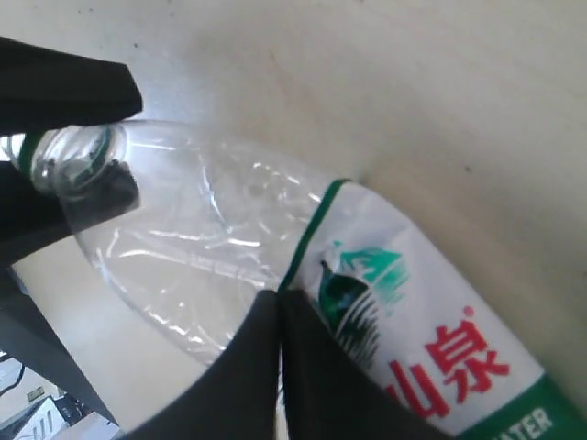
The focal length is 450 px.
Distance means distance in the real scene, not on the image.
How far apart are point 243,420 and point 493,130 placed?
0.194 feet

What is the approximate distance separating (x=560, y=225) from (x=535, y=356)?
0.03 m

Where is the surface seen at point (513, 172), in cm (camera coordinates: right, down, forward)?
(3.6, -0.4, 7.5)

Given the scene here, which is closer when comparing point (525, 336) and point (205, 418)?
point (205, 418)

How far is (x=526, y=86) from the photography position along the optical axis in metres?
0.07

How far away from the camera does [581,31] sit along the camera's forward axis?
0.208 feet

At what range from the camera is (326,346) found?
0.09m

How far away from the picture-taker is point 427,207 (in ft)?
0.29

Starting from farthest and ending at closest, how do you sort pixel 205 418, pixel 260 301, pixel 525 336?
pixel 260 301
pixel 525 336
pixel 205 418

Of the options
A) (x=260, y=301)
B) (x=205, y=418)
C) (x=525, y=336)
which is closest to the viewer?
(x=205, y=418)

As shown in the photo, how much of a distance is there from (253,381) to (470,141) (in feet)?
0.18

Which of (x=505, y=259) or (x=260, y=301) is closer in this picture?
(x=505, y=259)

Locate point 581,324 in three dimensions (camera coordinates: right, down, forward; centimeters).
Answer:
(4.8, 2.1, 7.6)

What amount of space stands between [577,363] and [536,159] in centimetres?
3.7

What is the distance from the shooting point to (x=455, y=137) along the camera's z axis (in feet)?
0.26

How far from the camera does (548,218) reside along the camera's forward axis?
2.91 inches

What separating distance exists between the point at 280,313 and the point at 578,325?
5.7 centimetres

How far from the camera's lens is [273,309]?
103 millimetres

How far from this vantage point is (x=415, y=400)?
0.288 ft

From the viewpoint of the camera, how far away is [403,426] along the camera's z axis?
0.06m

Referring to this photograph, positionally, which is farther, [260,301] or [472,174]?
[260,301]

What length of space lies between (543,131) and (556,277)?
25mm

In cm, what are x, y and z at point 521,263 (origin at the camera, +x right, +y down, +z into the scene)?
(4.0, 1.1, 7.9)
